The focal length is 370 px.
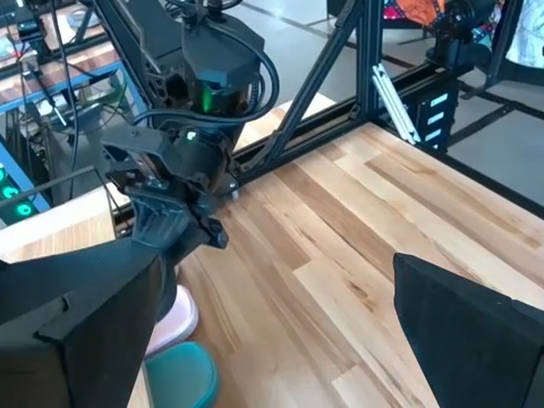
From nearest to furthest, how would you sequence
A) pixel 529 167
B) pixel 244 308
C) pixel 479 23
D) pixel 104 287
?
1. pixel 104 287
2. pixel 244 308
3. pixel 479 23
4. pixel 529 167

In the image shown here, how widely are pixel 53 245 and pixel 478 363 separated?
440 mm

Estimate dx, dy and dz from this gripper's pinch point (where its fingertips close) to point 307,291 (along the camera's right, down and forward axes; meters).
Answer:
(0.041, 0.093, 0.364)

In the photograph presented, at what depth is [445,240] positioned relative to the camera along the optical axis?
0.50 meters

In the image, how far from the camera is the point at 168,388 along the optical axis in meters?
0.38

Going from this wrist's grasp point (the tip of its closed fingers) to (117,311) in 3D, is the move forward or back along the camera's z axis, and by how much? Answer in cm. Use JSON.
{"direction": "back", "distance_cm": 3.6}

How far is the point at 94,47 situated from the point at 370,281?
141.5 cm

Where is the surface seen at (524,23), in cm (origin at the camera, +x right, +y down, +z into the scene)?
(133.7, -96.1, 202.2)

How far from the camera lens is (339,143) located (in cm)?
69.4

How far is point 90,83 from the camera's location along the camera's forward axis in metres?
1.40

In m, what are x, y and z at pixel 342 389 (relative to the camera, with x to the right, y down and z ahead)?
(0.074, 0.194, 0.386)

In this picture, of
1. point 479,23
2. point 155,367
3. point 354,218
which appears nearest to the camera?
point 155,367

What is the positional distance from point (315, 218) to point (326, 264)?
0.289 ft

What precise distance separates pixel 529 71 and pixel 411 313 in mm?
2677

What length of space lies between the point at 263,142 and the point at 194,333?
1.226ft

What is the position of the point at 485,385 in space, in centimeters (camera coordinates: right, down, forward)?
(4.1, 3.5, 7.3)

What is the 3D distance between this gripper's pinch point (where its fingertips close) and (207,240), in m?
0.23

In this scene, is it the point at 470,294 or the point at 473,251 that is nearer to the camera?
the point at 470,294

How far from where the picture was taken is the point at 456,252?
1.599 feet

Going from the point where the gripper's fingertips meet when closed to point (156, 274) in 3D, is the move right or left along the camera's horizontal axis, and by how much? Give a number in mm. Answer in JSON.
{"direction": "left", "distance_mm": 35}

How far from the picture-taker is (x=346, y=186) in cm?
60.6

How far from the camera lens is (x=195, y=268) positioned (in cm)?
52.6

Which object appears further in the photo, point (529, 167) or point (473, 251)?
point (529, 167)

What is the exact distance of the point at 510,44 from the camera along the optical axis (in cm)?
214.3

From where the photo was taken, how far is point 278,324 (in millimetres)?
447

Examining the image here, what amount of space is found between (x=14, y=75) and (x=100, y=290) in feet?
5.32

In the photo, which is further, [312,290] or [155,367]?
[312,290]
